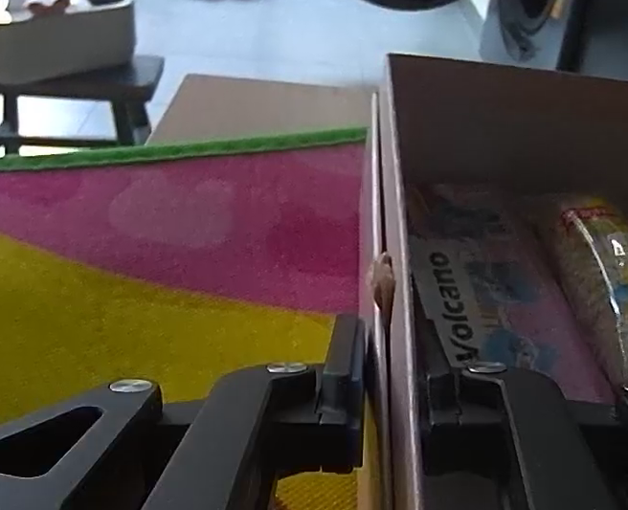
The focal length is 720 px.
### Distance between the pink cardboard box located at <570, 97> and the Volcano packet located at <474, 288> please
Around 75 mm

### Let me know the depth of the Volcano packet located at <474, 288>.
Around 207 mm

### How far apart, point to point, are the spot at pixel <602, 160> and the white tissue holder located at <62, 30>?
Around 918 mm

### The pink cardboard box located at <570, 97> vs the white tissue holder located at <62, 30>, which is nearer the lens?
The pink cardboard box

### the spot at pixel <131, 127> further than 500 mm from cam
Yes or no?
Yes

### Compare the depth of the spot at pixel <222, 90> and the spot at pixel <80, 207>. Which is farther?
The spot at pixel <222, 90>

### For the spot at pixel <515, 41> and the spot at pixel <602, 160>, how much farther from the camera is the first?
Around 1272 mm

